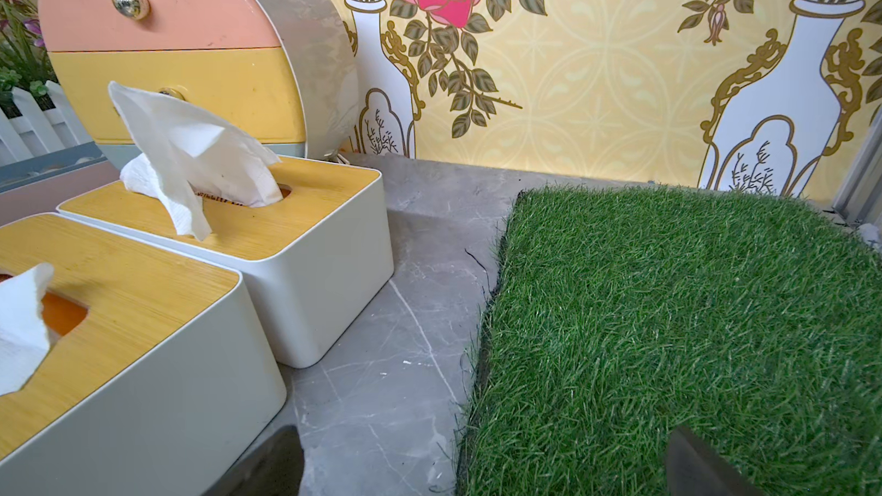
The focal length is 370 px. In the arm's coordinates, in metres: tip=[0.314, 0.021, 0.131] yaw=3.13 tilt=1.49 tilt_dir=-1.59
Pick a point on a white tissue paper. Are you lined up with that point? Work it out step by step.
White tissue paper: at (198, 154)
Where the gripper would land if it went straight down: below the picture
Offset right in the picture ≈ -0.169 m
Offset up in the picture ≈ 0.155 m
Picture right, in the arm's axes = (cos(yaw), sin(yaw)) = (cos(3.13), sin(3.13)) = (-1.000, 0.012)
Picture up, in the arm's axes = (-sin(yaw), cos(yaw)) = (-0.012, -1.000)
Move = offset right * picture right + offset up * picture up = -0.169 * (-1.000, 0.012) + 0.155 * (-0.012, -1.000) = (0.167, -0.157) m
Goal = tip + move = (0.314, 0.021) + (0.167, -0.157) = (0.481, -0.136) m
Length of the move = sqrt(0.167^2 + (-0.157)^2) = 0.229 m
Lined up (within 0.02 m)? 0.229 >= 0.02, so no
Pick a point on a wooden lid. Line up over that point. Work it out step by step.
Wooden lid: at (143, 289)
Where the gripper would land if it went straight down: below the picture
Offset right in the picture ≈ -0.182 m
Offset up in the picture ≈ 0.101 m
Picture right, in the arm's axes = (cos(yaw), sin(yaw)) = (cos(3.13), sin(3.13)) = (-1.000, 0.012)
Picture up, in the arm's axes = (-sin(yaw), cos(yaw)) = (-0.012, -1.000)
Move = offset right * picture right + offset up * picture up = -0.182 * (-1.000, 0.012) + 0.101 * (-0.012, -1.000) = (0.181, -0.103) m
Goal = tip + move = (0.314, 0.021) + (0.181, -0.103) = (0.495, -0.082) m
Length of the move = sqrt(0.181^2 + (-0.103)^2) = 0.208 m
Lined up before the move (within 0.02 m)? 0.208 >= 0.02, so no
